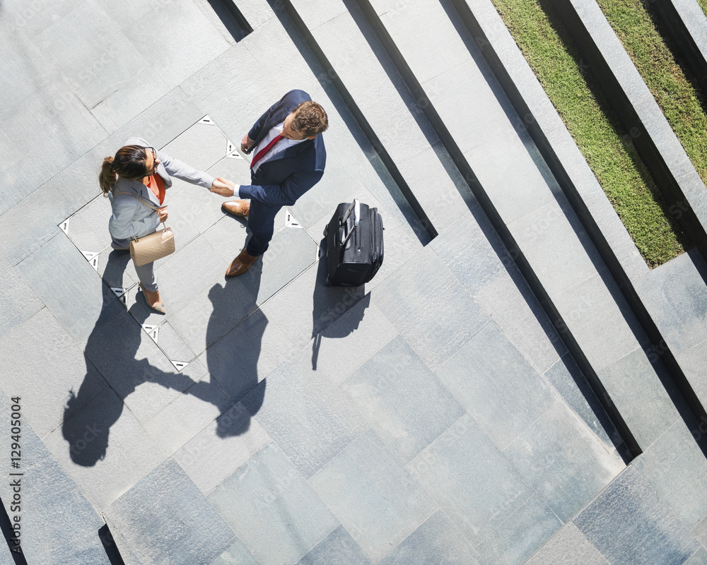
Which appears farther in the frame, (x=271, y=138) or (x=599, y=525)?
(x=599, y=525)

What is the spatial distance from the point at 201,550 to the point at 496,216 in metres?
5.62

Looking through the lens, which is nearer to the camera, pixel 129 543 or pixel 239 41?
pixel 129 543

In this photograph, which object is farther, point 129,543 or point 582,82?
point 582,82

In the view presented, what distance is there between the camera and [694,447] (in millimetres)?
6875

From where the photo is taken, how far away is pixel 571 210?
705cm

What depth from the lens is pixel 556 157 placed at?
689 centimetres

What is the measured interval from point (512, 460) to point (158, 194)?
5.38 metres

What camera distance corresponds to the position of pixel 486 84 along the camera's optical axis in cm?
714

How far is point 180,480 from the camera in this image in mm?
6055

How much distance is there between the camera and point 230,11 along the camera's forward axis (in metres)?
7.36

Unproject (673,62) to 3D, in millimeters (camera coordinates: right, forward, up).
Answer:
(4597, 7250, 3165)

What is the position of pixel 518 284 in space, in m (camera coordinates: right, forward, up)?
(2.29, 6.98, -0.03)

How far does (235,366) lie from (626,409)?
206 inches

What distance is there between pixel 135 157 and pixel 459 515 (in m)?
5.58

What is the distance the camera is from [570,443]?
6754 mm

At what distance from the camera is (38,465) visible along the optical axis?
239 inches

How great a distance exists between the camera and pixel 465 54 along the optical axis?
281 inches

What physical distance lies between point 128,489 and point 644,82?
866cm

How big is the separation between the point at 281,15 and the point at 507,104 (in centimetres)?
347

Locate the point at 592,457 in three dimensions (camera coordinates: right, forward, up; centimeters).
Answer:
(321, 678, -235)
